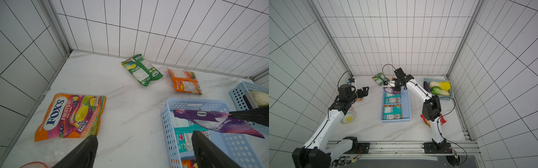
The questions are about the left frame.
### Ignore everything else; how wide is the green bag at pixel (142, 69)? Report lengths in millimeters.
161 mm.

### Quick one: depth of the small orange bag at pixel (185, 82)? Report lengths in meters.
0.463 m.

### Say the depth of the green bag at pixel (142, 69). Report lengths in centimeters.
45.6 cm.

